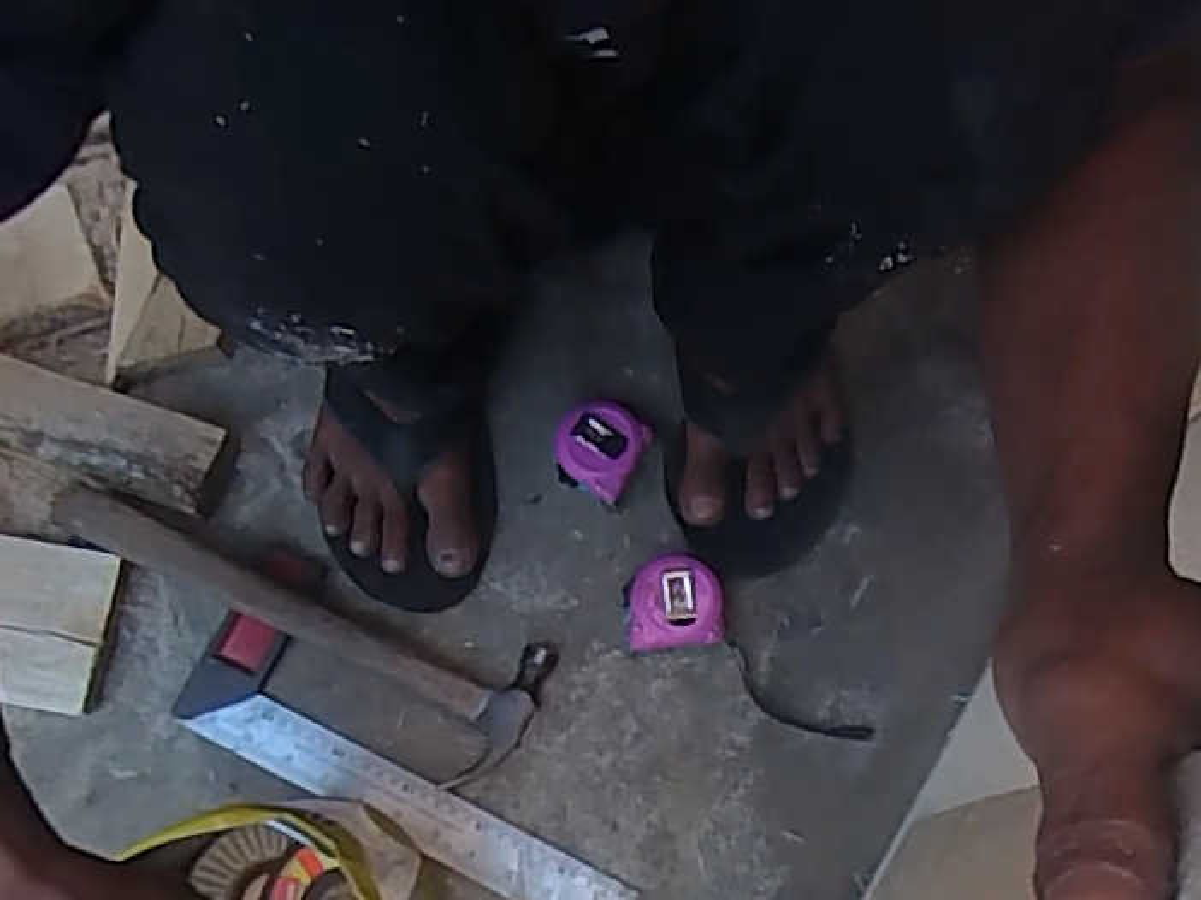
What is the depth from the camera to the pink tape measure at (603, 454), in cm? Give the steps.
Edge pixels: (619, 403), (573, 487)
Real size parallel to the image plane: about 6.3 cm
Apparent size = sqrt((619 - 573)^2 + (487 - 403)^2) = 96 px
Focal length: about 1030 px
Distance = focal length * real size / apparent size = 1030 * 6.3 / 96 = 67.6 cm
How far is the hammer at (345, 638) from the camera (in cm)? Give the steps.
Edge pixels: (53, 505), (543, 683)
Real size parallel to the image plane: about 32.4 cm
Apparent size = sqrt((543 - 53)^2 + (683 - 505)^2) = 521 px
Distance = focal length * real size / apparent size = 1030 * 32.4 / 521 = 64.1 cm
